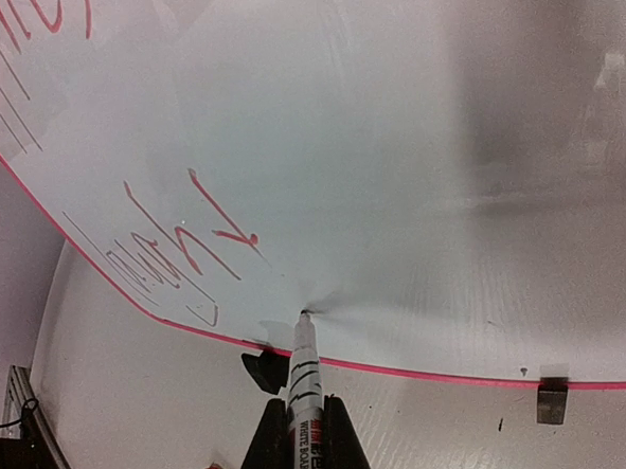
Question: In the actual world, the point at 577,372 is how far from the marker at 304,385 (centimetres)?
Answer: 10.6 cm

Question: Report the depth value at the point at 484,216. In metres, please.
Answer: 0.078 m

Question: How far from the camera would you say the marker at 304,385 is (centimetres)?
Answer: 9.7 cm

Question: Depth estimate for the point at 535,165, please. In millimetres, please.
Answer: 63 mm

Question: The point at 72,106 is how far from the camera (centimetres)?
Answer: 10.6 cm

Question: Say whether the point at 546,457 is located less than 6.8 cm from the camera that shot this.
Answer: nope

